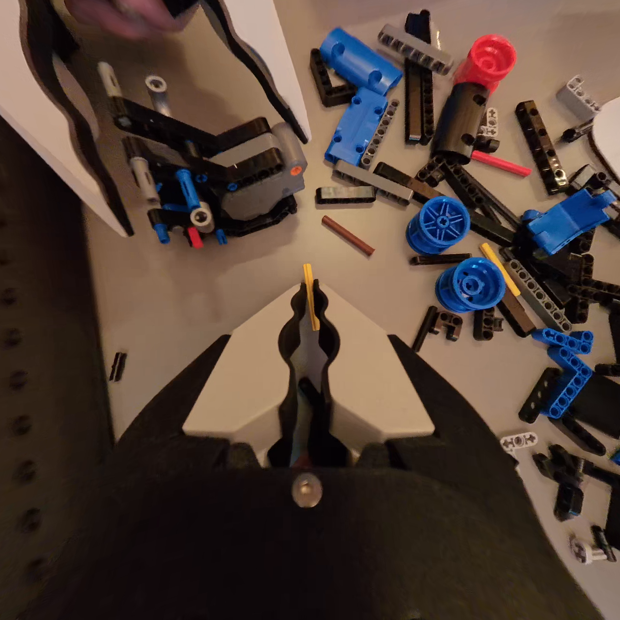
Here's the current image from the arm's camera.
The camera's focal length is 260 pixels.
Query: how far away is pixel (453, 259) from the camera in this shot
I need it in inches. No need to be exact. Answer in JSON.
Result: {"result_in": 6}
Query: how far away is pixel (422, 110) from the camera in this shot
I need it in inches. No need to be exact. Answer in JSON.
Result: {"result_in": 7}
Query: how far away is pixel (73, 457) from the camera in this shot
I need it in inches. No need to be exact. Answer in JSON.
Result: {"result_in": 5}
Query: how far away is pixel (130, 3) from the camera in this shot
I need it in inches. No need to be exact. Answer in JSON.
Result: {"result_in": 5}
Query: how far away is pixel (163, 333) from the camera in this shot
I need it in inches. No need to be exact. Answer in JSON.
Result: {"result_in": 6}
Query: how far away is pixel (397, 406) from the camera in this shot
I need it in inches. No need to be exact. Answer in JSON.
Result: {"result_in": 3}
